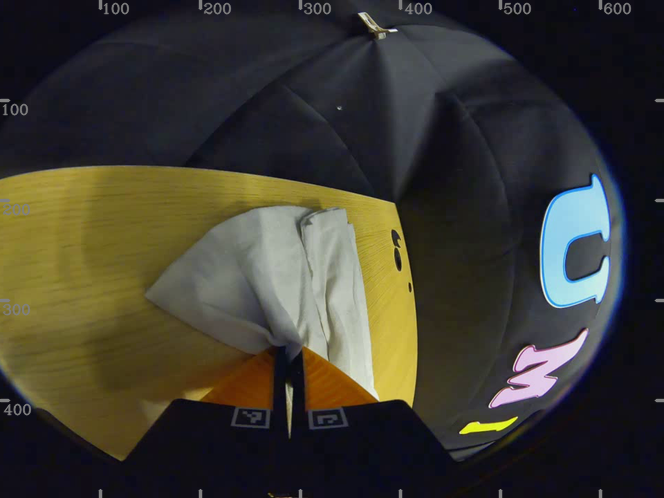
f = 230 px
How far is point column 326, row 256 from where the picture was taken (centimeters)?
18.4 cm.
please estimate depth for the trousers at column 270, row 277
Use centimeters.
Close to 12.7 cm.
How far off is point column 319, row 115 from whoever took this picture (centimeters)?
The camera is 40.7 cm from point column 319, row 115.
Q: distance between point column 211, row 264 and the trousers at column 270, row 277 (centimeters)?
About 3.8 cm, straight-line.
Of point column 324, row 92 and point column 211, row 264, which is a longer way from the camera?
Point column 324, row 92, by depth.
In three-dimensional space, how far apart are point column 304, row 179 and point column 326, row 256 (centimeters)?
Around 40.8 cm, point to point.
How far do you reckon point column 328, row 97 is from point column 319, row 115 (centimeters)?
Looks like 5.5 cm.
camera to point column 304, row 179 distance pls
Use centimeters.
Around 53.0 cm.
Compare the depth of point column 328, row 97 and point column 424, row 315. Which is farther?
The farther one is point column 424, row 315.
